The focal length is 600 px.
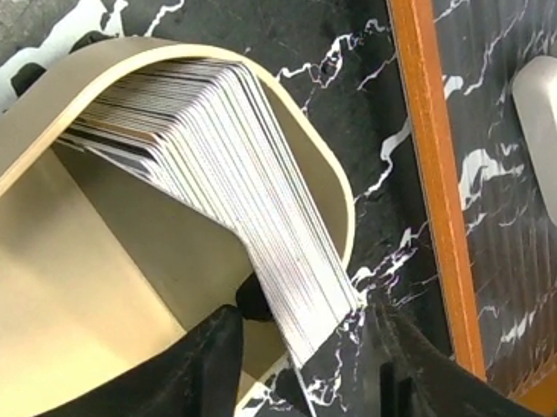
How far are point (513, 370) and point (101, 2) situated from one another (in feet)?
1.052

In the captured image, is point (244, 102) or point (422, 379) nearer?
point (422, 379)

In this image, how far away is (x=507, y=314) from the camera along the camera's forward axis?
34.2 cm

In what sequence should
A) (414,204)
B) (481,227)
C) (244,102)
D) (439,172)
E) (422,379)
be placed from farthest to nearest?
(481,227) → (414,204) → (439,172) → (244,102) → (422,379)

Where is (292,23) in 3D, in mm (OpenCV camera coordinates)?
(5, -62, 207)

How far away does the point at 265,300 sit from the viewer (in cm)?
16.1

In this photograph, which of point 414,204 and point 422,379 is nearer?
point 422,379

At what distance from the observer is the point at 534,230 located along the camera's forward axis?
1.073 ft

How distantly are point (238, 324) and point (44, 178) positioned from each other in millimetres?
77

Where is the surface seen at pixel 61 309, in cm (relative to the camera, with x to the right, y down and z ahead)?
(-6.6, 3.1, 18.9)

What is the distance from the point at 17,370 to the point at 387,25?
0.176 metres

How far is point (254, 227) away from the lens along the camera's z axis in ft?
0.496

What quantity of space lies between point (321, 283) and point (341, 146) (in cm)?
8.1

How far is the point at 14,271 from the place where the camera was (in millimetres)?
179

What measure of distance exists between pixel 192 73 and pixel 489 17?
166 mm

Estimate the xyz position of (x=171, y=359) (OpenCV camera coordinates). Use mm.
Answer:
(-18, 26, 104)

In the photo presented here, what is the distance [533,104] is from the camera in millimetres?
263

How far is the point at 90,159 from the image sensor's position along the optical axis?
0.561ft

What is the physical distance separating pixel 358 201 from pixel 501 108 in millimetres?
90

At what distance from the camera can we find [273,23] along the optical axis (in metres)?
0.203

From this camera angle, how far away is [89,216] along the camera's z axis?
18.5cm

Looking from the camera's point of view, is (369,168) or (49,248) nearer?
(49,248)

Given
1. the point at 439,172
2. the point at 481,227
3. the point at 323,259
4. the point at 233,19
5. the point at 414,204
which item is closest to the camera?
the point at 323,259
